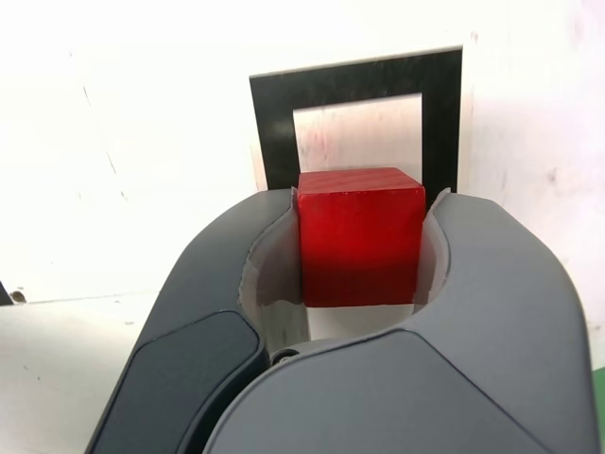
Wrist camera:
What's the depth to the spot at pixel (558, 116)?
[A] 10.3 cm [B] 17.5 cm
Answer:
[B] 17.5 cm
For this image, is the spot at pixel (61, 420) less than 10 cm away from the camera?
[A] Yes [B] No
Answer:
[B] No
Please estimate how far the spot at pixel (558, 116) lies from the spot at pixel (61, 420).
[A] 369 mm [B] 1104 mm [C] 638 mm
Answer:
[A] 369 mm
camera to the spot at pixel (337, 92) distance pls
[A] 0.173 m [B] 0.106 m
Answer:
[A] 0.173 m
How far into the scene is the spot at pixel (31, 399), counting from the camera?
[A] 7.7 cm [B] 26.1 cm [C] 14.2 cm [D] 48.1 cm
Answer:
[B] 26.1 cm
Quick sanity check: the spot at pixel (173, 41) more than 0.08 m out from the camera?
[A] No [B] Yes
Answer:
[B] Yes
